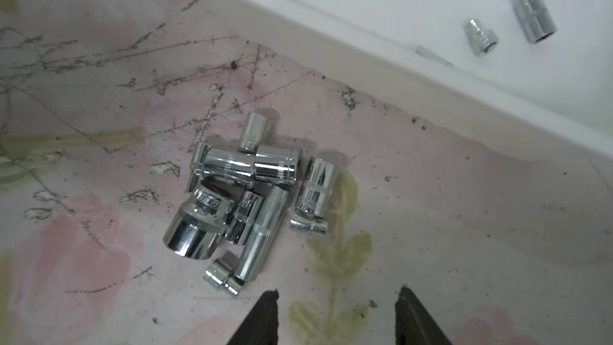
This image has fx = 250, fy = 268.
Distance between end-effector fingertips and the small chrome steel socket near column 197, row 227 in cm? Reply in plain English.
=> It measures 7.2 centimetres.
